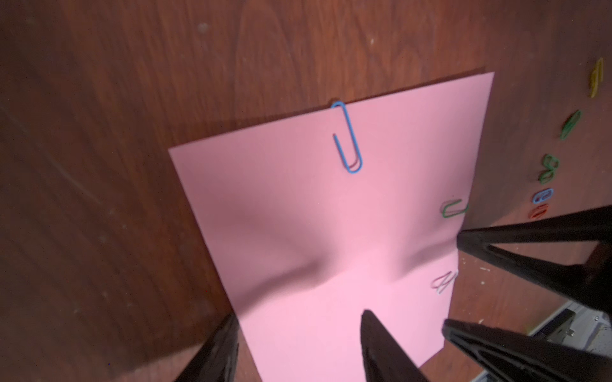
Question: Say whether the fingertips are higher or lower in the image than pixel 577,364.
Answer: higher

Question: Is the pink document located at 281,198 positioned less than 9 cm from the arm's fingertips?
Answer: yes

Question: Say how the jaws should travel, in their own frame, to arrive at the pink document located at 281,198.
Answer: left by 0.8 cm, then up by 4.8 cm, then forward by 1.5 cm

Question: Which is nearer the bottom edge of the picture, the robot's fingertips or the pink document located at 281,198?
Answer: the robot's fingertips

